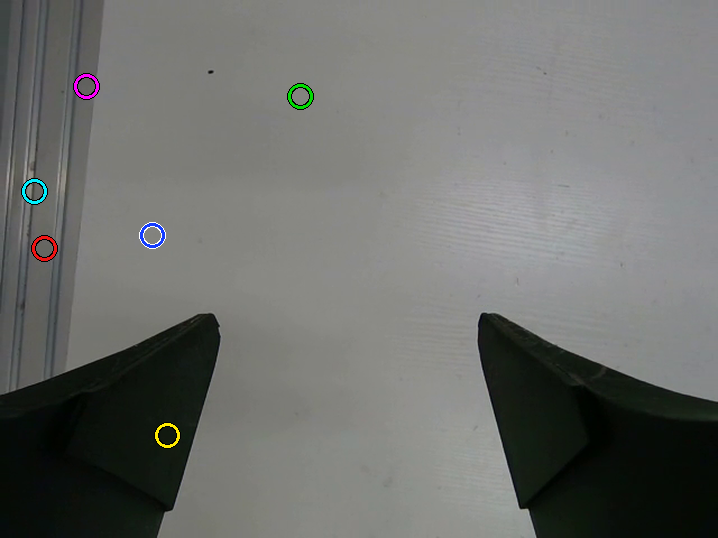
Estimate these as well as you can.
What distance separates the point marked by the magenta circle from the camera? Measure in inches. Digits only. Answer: 14.6
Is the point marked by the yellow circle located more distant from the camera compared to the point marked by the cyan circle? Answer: no
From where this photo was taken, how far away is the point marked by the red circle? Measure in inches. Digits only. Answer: 14.9
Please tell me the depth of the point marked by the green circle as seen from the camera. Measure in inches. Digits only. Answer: 14.1
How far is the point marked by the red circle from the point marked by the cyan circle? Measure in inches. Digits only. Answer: 2.0
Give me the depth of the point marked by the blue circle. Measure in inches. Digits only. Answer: 14.3
